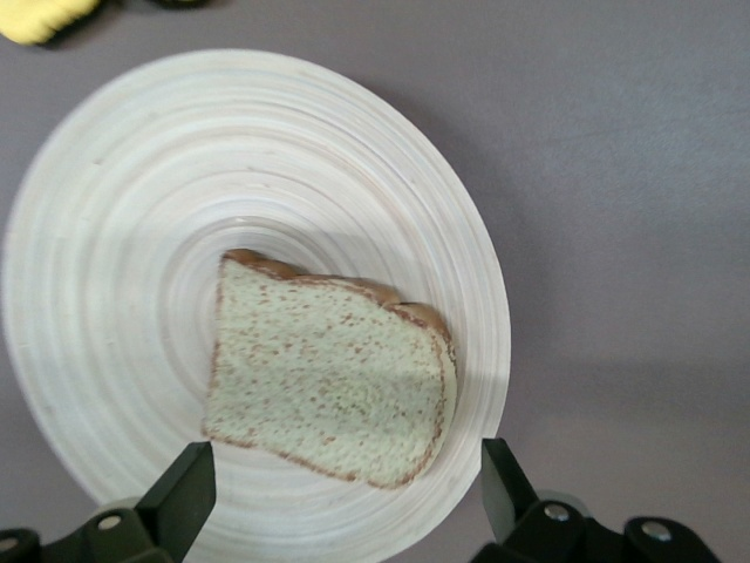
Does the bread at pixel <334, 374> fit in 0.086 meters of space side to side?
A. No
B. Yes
A.

